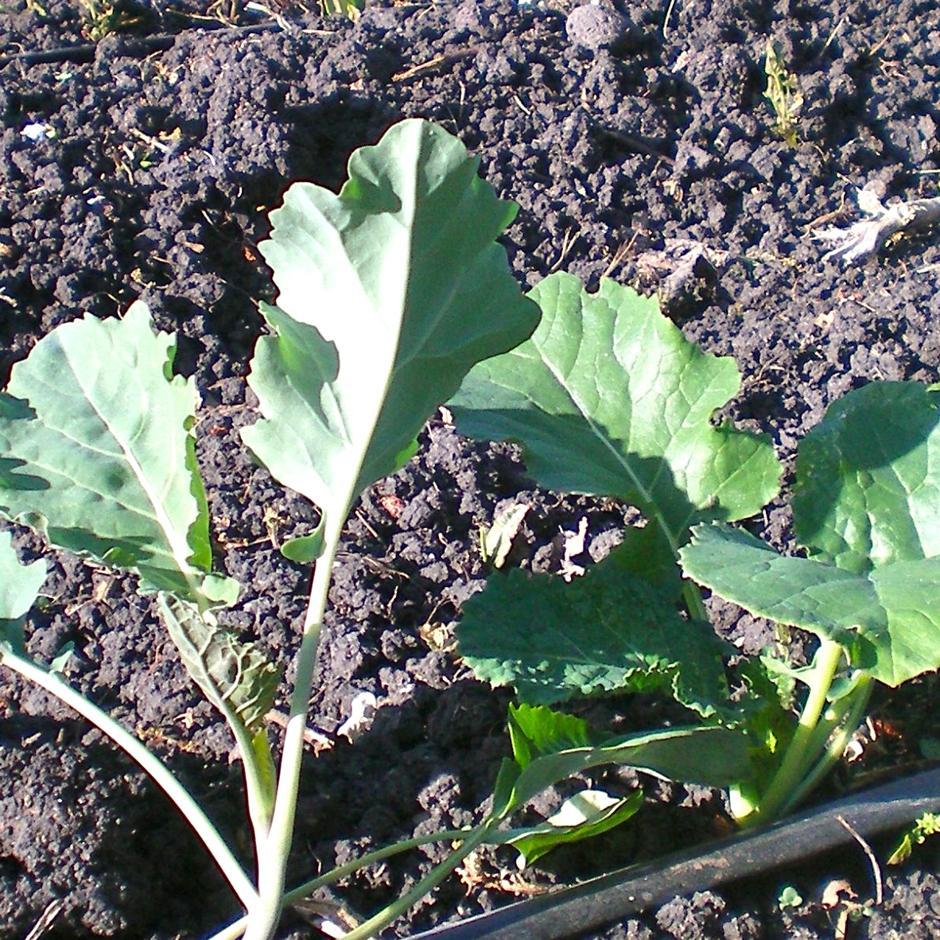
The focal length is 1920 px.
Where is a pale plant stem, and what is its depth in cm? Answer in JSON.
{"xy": [263, 832], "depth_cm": 51.7}
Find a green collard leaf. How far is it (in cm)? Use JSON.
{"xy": [375, 312], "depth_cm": 48.4}
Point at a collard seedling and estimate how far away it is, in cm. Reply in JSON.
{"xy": [151, 516], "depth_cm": 52.6}
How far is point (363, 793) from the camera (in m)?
0.590
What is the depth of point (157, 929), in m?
0.561
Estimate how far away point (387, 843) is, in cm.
57.6
